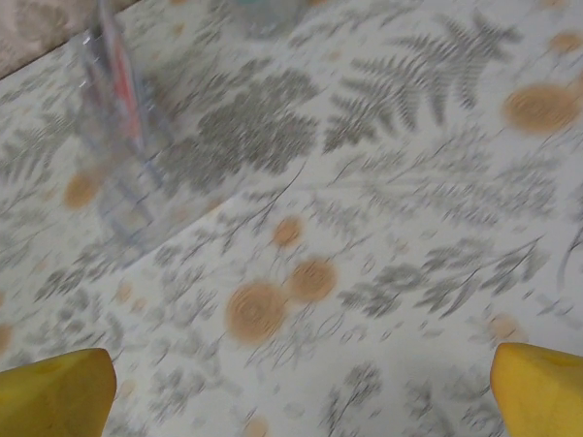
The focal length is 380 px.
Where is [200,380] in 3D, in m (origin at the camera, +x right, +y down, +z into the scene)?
(-0.054, 0.097, 0.225)

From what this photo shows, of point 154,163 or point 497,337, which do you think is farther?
point 154,163

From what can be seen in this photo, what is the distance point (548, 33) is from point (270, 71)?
209 millimetres

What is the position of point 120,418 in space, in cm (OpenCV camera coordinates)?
(-10.5, 12.3, 23.2)

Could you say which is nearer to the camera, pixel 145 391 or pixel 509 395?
pixel 509 395

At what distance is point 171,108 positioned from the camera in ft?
1.170

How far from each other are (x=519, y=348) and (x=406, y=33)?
28.0 centimetres

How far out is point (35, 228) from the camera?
0.344m

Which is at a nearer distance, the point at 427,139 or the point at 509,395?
the point at 509,395

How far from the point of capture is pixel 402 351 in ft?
0.638

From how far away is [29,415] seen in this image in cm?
6.7

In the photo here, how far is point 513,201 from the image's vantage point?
0.689 feet

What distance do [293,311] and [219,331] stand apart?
4.9 cm

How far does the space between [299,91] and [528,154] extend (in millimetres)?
173

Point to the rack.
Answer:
(122, 117)

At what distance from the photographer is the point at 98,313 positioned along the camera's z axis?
0.275 m

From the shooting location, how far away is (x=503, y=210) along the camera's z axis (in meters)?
0.209

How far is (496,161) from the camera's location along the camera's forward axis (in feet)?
0.736
